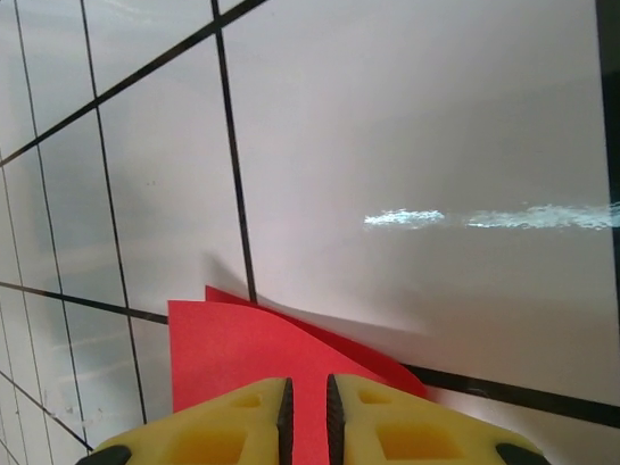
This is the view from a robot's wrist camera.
Input: Which is nearer in depth, point (x=232, y=149) or point (x=122, y=122)?
Output: Point (x=232, y=149)
Input: point (x=146, y=454) or point (x=218, y=376) nearer to camera
Output: Point (x=146, y=454)
Input: Compute the depth of point (x=374, y=371) in camera coordinates.
Output: 0.111 meters
Input: Quick one: depth of point (x=317, y=139)?
Output: 0.115 meters
Input: Straight-line distance, point (x=146, y=454) to point (x=232, y=149)?
Output: 0.097 meters
Input: From the camera's point of view, is point (x=547, y=451) more than 0.12 meters away? Reply YES or NO.
Output: NO
Input: Estimate how far point (x=547, y=451) lies from point (x=218, y=376) in the physical scene.
Output: 0.105 meters
